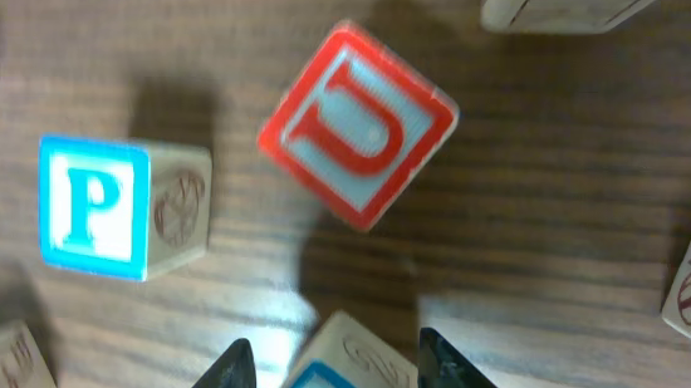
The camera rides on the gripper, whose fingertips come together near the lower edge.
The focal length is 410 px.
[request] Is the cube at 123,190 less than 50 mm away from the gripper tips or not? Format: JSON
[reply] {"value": false}
